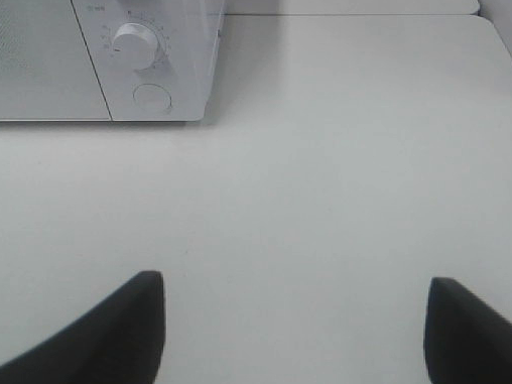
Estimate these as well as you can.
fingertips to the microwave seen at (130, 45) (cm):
38
